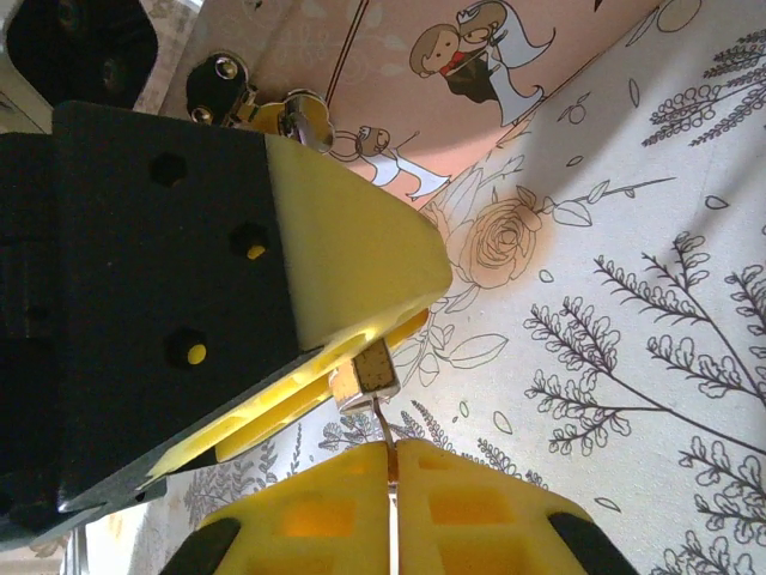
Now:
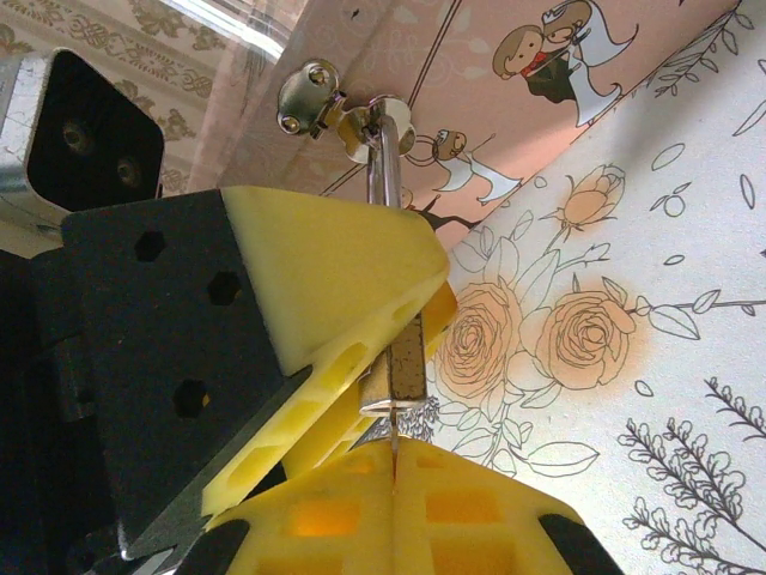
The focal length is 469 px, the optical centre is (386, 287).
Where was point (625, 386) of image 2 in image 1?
[531, 277]
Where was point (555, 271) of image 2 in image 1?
[478, 187]
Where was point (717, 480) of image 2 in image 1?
[599, 341]
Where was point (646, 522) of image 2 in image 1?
[543, 389]
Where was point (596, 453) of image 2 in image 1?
[505, 339]
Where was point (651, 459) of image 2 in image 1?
[549, 335]
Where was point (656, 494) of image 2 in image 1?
[552, 363]
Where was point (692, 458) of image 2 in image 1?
[581, 327]
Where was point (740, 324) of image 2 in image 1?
[622, 206]
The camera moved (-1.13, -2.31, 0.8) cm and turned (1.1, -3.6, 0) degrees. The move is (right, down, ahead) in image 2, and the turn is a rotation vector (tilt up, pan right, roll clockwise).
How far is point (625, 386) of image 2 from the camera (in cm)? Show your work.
In image 1: (531, 277)
Lens distortion: small
Without the rotation = (531, 277) rotated by (-1.1, 3.6, 0) degrees = (564, 286)
Disparity in y = 286 - 386 = -100 px
Pixels from centre = 286 - 287 = -1 px
Depth = (focal length × move down - pixels from centre × move ahead) / disparity = (469 × (-2.31) - (-1) × 0.8) / (-100) = (-1083.39 - (-0.8)) / (-100) = -1082.59 / (-100) = 10.8 cm
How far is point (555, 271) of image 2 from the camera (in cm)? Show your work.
In image 1: (478, 187)
Lens distortion: small
Without the rotation = (478, 187) rotated by (-1.1, 3.6, 0) degrees = (509, 195)
Disparity in y = 195 - 271 = -76 px
Pixels from centre = 195 - 287 = -92 px
Depth = (focal length × move down - pixels from centre × move ahead) / disparity = (469 × (-2.31) - (-92) × 0.8) / (-76) = (-1083.39 - (-73.6)) / (-76) = -1009.79 / (-76) = 13.3 cm
